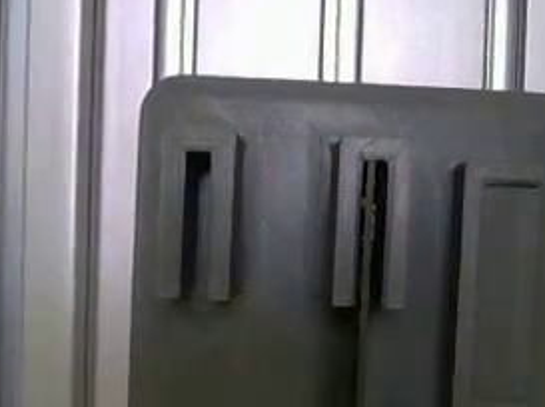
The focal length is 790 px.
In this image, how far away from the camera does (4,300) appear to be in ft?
0.631

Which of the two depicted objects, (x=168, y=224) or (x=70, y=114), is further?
(x=70, y=114)

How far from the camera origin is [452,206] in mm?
181

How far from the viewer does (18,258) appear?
0.192 m

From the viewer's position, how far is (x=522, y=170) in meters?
0.174

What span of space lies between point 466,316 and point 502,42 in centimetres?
6.8

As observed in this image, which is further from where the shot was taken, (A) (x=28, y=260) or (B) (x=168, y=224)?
(A) (x=28, y=260)

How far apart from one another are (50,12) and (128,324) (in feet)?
0.253

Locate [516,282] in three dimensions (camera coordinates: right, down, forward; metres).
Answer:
(0.054, 0.018, 0.173)

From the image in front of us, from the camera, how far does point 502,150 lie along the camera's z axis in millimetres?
182

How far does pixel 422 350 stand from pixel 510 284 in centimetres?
2.5

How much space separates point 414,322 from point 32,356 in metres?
0.091

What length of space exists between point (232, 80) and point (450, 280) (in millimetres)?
68

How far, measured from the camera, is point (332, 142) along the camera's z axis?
18.2 cm

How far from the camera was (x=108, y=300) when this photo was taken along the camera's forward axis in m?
0.189

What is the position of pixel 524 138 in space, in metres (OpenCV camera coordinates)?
(0.058, -0.015, 0.182)

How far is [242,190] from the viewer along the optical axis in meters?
0.181

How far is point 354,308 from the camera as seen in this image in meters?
0.180

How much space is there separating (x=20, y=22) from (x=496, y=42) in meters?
0.116

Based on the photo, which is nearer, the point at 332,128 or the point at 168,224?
the point at 168,224

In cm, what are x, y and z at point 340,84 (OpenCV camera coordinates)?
(1.6, -2.7, 18.4)
